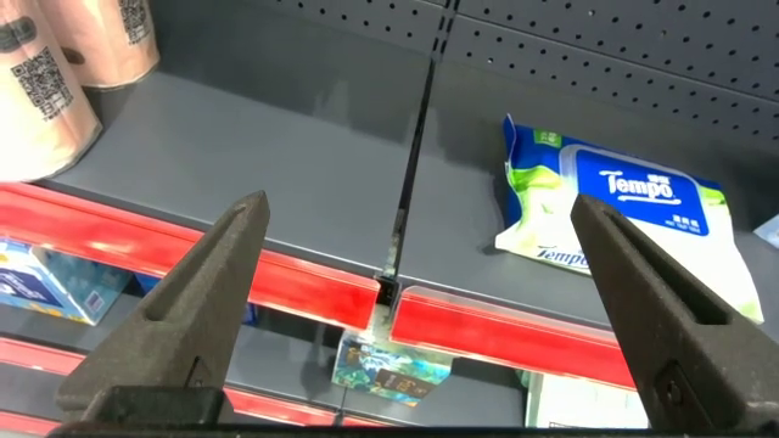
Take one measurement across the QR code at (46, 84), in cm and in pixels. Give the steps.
Actual size ≈ 2.2 cm
Edges: (28, 95), (62, 75)
Apparent size = √((62 − 28)² + (95 − 75)²) = 39 px
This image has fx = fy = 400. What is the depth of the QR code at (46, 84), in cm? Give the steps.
Depth = focal length × actual size ÷ apparent size = 400 × 2.2 ÷ 39 = 22.6 cm
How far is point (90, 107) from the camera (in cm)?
27.8
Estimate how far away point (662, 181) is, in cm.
29.7
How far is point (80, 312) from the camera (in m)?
0.564
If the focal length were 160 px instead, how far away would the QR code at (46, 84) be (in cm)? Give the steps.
Depth = focal length × actual size ÷ apparent size = 160 × 2.2 ÷ 39 = 9.0 cm
